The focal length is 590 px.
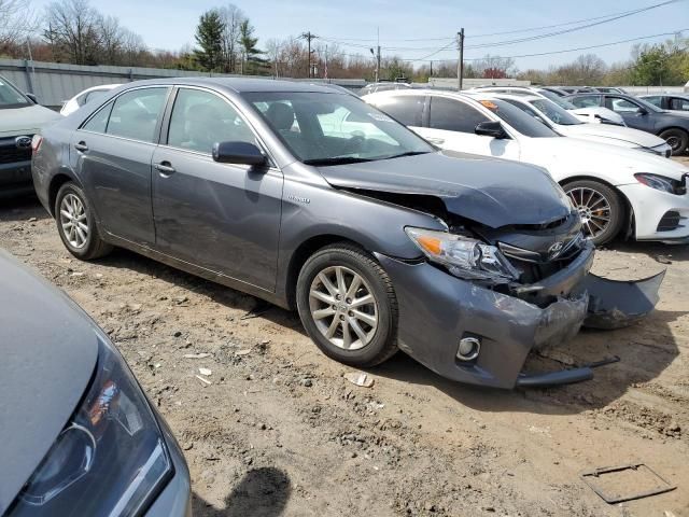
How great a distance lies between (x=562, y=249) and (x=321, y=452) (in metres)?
1.84

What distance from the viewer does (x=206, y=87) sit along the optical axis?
4199 millimetres

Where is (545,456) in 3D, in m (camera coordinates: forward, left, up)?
(2.74, -0.94, -0.93)

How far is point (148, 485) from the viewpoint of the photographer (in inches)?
53.4

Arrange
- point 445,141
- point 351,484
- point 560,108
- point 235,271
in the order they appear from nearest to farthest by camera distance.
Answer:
point 351,484
point 235,271
point 445,141
point 560,108

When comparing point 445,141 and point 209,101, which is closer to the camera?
point 209,101

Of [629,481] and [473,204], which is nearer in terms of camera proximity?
[629,481]

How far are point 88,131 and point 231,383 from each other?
9.23 feet

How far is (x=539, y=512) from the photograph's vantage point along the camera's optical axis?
2385mm

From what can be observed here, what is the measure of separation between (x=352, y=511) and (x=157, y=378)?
59.6 inches

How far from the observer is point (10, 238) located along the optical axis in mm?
6191

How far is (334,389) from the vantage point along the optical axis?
3.28m

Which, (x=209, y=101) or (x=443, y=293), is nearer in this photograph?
(x=443, y=293)

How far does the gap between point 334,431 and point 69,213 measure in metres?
3.56

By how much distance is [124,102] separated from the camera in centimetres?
477

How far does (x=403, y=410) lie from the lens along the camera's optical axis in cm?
310

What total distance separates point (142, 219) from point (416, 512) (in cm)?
304

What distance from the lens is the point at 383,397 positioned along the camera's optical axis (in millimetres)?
3213

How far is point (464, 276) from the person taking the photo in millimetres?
2961

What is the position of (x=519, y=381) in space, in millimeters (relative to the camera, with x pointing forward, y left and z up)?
(3016, -901, -635)

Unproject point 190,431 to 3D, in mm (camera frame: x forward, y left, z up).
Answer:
(2875, 759, -848)

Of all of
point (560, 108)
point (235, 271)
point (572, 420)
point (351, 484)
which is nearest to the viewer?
point (351, 484)

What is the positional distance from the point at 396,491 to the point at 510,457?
0.61 meters
